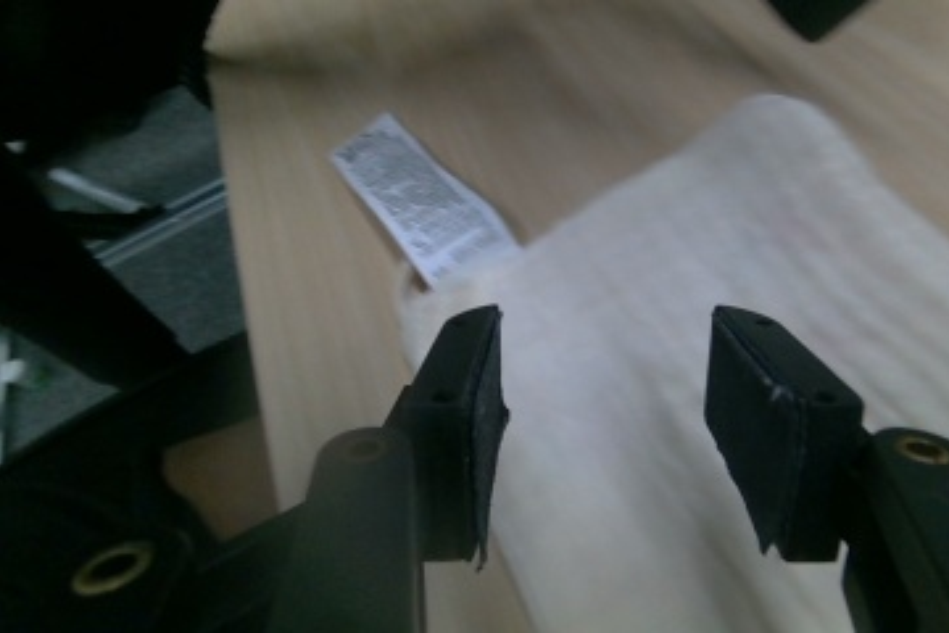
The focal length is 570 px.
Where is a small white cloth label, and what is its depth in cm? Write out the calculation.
Location: (420, 220)
Edges: (388, 228), (453, 178)
Span in pixels = √((453 - 388)² + (228 - 178)²) = 82 px
True span ≈ 2.8 cm
Distance = focal length × true span / span in pixels = 570 × 2.8 / 82 = 19.5 cm
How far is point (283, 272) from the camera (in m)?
0.191
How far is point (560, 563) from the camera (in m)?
0.134
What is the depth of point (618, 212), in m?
0.177
